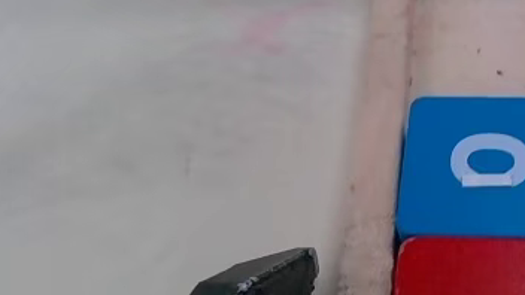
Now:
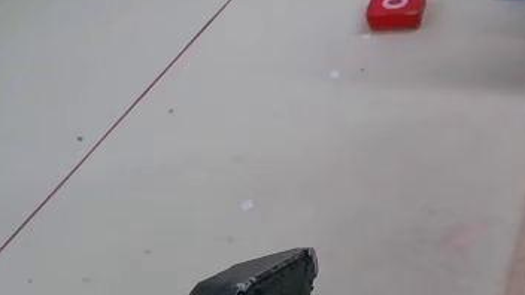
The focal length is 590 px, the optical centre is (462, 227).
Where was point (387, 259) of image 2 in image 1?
[140, 80]
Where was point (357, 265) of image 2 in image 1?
[84, 98]
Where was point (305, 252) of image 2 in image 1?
on the gripper
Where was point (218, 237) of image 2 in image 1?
out of view
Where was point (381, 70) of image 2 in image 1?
out of view
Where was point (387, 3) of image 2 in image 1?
out of view
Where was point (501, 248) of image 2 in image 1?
[342, 30]
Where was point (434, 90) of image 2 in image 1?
out of view
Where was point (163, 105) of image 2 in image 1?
out of view
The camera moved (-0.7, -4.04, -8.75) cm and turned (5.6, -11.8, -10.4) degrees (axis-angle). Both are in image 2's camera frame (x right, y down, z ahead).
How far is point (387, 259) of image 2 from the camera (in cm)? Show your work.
Same point in image 1: (140, 80)
Lens distortion: small
Without the rotation = (140, 80) rotated by (-5.6, 11.8, 10.4) degrees = (311, 109)
Shift in y = 109 - 259 = -150 px
Pixels from centre = 109 - 227 = -118 px
Depth = (focal length * move down - pixels from centre * move ahead) / shift = (590 * (-4.04) - (-118) * (-8.75)) / (-150) = (-2383.6 - 1032.5) / (-150) = -3416.1 / (-150) = 22.8 cm
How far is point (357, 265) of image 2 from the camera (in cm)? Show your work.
Same point in image 1: (84, 98)
Lens distortion: too large to triangulate
Estimated depth ~ 22.3 cm
